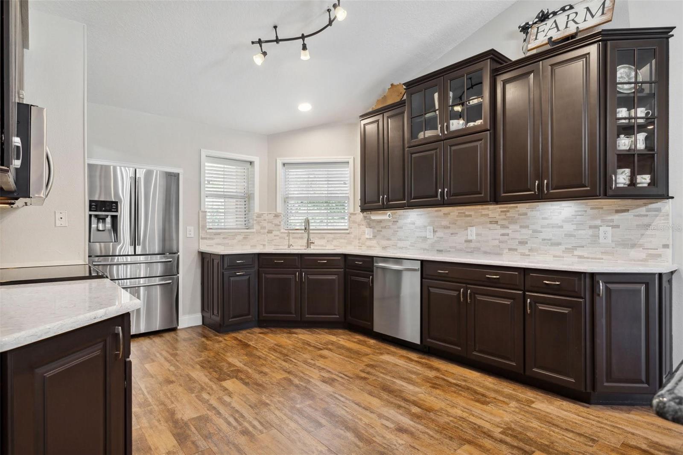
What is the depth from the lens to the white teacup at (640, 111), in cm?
260.2
